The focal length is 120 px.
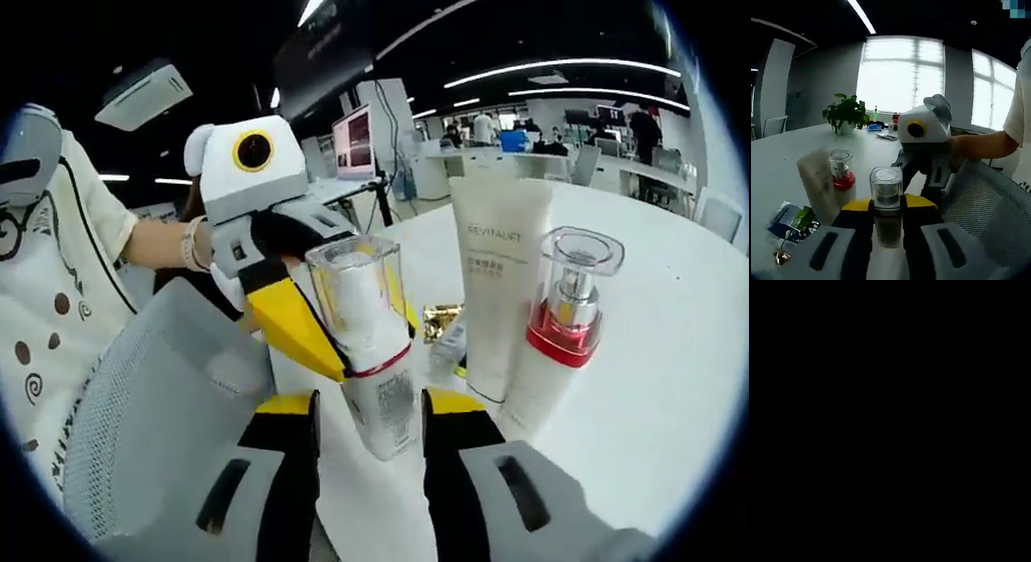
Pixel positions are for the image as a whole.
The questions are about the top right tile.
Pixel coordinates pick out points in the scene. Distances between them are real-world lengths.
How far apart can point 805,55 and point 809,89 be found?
1.213m

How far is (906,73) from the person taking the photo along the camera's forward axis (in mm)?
2190

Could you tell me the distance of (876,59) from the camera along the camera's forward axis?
2.184 m

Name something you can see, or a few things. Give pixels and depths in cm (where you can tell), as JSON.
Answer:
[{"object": "clear-capped bottle", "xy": [887, 195]}, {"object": "desk", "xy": [756, 168]}, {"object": "white tube", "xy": [818, 181], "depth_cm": 10.8}, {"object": "red-collared pump bottle", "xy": [842, 168], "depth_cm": 16.1}]

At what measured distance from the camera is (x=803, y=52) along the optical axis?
218.6 cm

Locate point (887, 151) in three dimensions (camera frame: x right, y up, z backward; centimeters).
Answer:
(-2.1, -6.3, -68.6)

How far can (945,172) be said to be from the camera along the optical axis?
14.3 cm

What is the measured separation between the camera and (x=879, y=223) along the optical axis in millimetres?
94

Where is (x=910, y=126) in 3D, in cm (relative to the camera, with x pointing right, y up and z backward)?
(2.7, 1.8, -16.6)

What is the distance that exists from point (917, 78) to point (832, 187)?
2.491 meters

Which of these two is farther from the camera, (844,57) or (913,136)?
(844,57)

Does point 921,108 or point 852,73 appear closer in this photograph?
point 921,108

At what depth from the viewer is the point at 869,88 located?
7.690 feet

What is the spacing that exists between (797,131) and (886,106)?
1795 millimetres

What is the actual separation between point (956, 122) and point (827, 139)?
225.7cm

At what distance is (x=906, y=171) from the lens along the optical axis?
0.176 m

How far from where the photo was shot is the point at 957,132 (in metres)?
2.082

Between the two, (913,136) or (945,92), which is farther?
(945,92)
